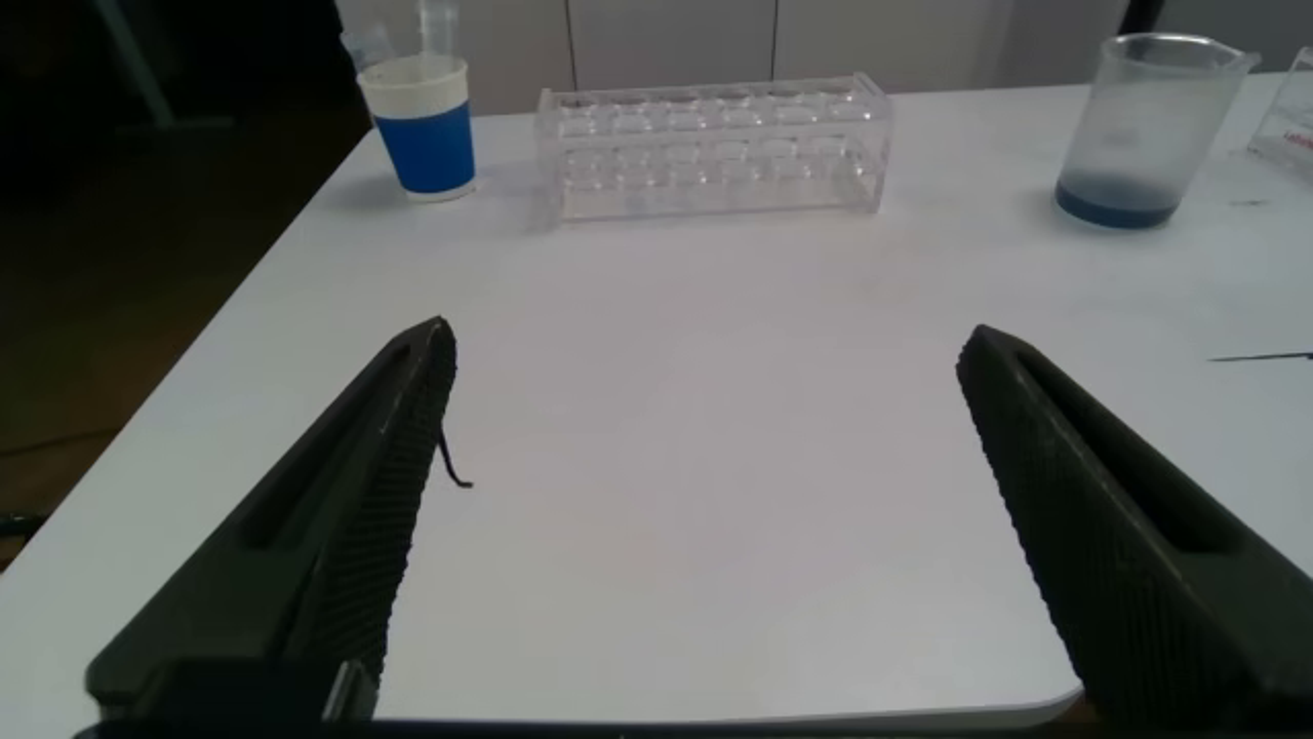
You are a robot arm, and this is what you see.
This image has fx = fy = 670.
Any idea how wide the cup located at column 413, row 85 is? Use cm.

Around 6.3 cm

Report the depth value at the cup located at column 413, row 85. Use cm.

Around 45.2 cm

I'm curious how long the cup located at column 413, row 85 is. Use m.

Around 0.102 m

